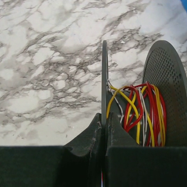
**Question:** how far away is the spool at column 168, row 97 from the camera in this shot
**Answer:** 149 mm.

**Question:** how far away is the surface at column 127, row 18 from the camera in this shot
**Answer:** 397 mm.

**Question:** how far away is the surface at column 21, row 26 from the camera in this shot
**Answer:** 485 mm.

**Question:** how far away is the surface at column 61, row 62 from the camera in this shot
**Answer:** 415 mm.

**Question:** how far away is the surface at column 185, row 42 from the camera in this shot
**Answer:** 340 mm.

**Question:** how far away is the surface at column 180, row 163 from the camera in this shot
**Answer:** 30 mm.

